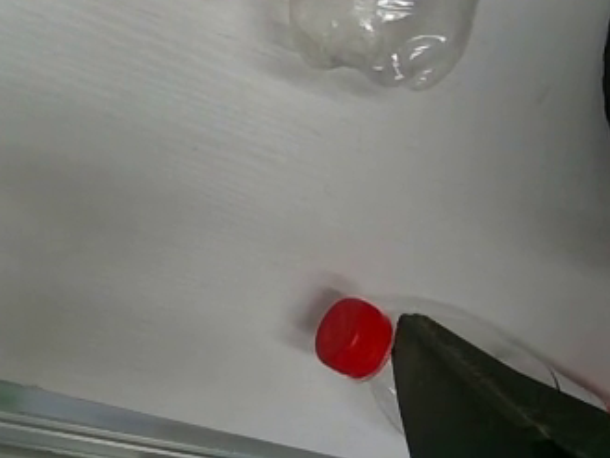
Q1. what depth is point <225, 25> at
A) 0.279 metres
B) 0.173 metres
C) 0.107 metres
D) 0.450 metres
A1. A

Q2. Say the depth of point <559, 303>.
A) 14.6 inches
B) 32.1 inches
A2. A

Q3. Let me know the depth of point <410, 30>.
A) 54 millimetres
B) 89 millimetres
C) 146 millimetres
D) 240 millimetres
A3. D

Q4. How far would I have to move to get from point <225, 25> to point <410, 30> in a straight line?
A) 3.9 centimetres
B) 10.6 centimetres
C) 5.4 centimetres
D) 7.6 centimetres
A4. D

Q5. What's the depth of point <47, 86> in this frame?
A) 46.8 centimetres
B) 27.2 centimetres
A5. B

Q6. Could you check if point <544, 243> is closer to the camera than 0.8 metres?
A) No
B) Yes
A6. B

